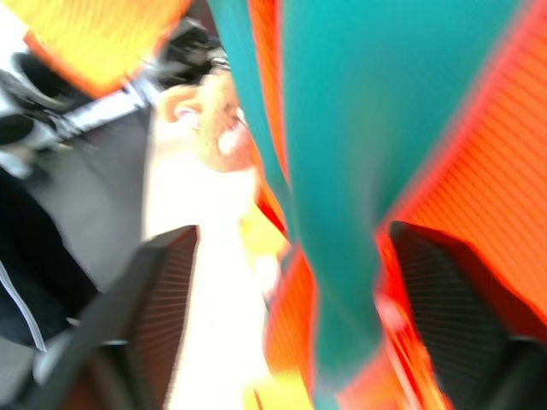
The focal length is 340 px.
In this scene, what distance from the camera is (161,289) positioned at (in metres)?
0.071

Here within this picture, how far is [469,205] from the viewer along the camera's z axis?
0.296 ft

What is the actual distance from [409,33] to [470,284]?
0.058 metres

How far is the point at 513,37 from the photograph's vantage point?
0.074m

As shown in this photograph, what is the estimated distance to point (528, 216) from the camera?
0.268 feet

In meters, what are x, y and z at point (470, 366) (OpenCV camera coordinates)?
(0.040, 0.032, 0.067)

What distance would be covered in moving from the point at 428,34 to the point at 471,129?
0.026 m

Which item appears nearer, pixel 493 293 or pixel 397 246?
pixel 493 293

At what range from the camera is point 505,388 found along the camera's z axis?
6.1 cm

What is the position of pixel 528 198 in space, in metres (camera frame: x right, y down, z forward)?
(0.062, -0.001, 0.080)

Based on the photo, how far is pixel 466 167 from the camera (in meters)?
0.087

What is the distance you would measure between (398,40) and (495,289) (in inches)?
2.32

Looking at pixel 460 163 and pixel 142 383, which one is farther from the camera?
pixel 460 163

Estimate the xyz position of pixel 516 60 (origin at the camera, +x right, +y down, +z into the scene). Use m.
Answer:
(0.055, -0.032, 0.075)

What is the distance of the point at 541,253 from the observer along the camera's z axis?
0.273 ft

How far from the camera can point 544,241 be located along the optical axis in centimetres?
8.2

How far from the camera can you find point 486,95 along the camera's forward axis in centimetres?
8.1

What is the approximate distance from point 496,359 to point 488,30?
70 millimetres
